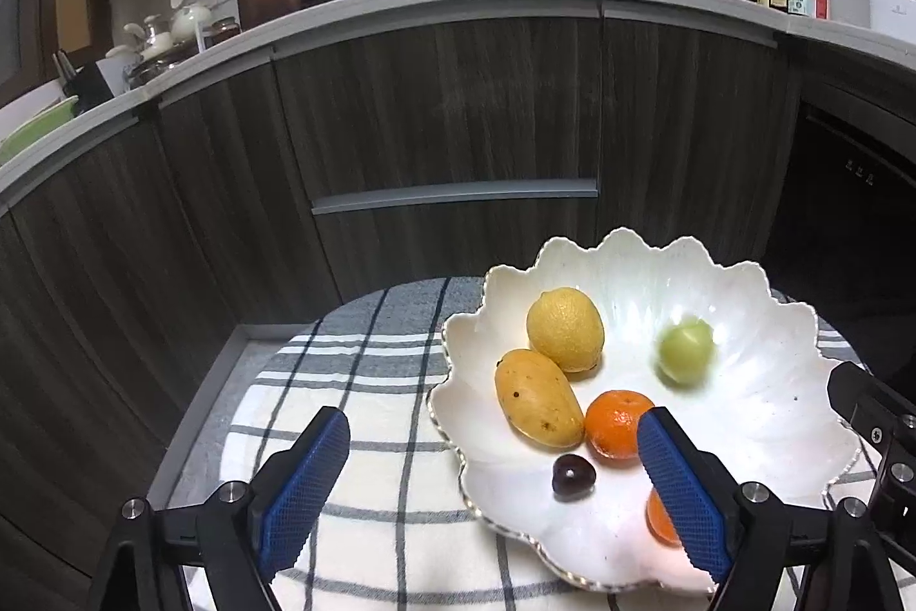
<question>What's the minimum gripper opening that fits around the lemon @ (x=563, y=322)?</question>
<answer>2.3 inches.</answer>
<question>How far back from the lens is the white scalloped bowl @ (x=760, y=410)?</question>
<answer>9.5 inches.</answer>
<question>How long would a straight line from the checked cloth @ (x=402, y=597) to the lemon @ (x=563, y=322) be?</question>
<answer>8.1 inches.</answer>
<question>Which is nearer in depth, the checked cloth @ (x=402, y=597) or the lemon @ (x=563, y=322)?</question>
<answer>The checked cloth.</answer>
